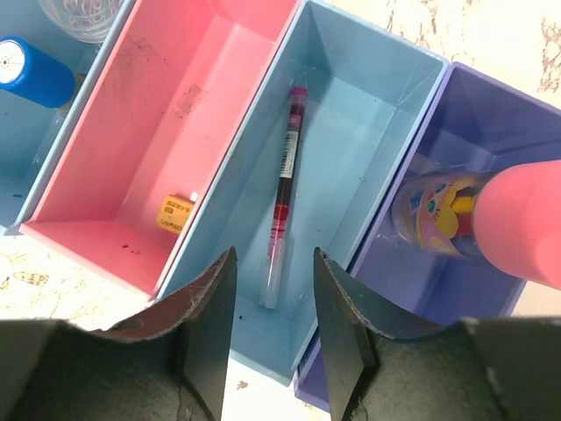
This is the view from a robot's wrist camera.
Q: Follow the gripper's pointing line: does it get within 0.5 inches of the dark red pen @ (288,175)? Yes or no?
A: no
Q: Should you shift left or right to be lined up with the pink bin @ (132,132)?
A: left
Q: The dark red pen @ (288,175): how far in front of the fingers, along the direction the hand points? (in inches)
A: about 3.1 inches
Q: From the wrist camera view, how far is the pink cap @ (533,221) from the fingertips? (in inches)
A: about 3.7 inches
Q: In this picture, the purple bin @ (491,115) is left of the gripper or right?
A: right
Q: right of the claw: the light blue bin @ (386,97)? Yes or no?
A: yes
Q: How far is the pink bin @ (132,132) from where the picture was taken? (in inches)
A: about 8.2 inches
